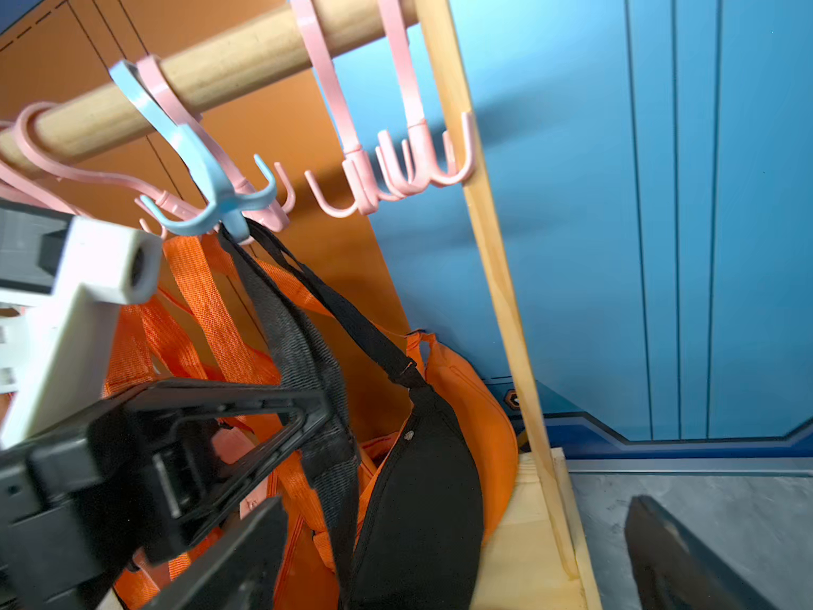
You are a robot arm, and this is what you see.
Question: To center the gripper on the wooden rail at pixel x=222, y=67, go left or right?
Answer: Left, that's it.

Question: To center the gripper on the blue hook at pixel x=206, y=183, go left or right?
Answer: Left, that's it.

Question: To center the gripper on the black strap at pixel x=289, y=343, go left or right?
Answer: Left, that's it.

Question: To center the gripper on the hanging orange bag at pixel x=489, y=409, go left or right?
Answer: Right, that's it.

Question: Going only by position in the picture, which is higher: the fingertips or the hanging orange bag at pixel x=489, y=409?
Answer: The hanging orange bag at pixel x=489, y=409 is higher in the picture.

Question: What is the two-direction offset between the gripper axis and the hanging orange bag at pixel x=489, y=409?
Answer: It's 43mm right and 251mm down in the gripper's frame.

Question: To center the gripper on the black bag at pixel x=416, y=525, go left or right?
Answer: Left, that's it.

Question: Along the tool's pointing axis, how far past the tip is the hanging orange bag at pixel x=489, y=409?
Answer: Approximately 332mm.

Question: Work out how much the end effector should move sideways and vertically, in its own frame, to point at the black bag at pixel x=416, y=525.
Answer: To line the gripper up with the black bag at pixel x=416, y=525 in its own frame, it should move 52mm left and 326mm down.

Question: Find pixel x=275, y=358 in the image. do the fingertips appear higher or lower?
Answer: The fingertips are lower in the image.

